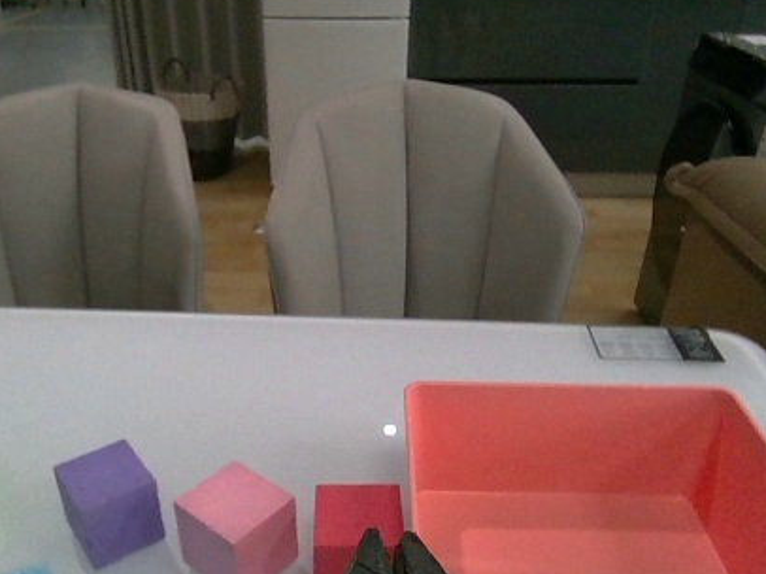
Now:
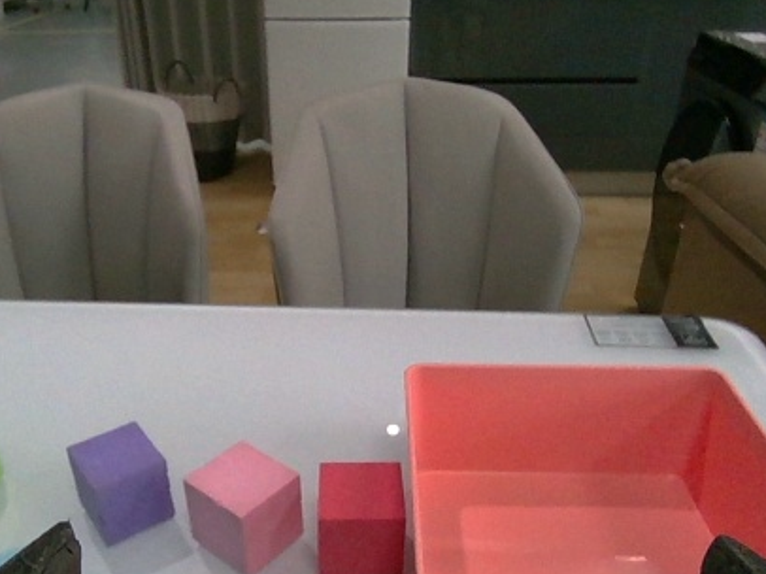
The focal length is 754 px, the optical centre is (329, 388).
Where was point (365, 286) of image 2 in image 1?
[362, 291]
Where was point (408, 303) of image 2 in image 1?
[407, 310]
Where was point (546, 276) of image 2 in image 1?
[547, 282]
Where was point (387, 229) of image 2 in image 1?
[386, 235]
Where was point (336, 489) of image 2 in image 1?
[333, 512]
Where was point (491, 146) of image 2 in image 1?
[492, 149]
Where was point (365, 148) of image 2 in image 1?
[363, 152]
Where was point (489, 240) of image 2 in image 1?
[490, 247]
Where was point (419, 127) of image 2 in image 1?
[419, 131]
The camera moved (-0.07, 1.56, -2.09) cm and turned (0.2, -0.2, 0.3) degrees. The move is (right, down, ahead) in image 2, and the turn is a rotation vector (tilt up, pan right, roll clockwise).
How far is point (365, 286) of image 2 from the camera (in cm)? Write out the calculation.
In image 1: (362, 291)
Lens distortion: small
With the camera's turn undone = (362, 291) rotated by (-0.2, 0.2, -0.3) degrees = (364, 293)
Shift in y = 293 − 286 = 7 px, too small to triangulate
Depth ≈ 108.1 cm
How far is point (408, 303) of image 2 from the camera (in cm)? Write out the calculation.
In image 1: (407, 310)
Lens distortion: small
With the camera's turn undone = (407, 310) rotated by (-0.2, 0.2, -0.3) degrees = (409, 312)
Shift in y = 312 − 303 = 9 px, too small to triangulate
Depth ≈ 111.4 cm
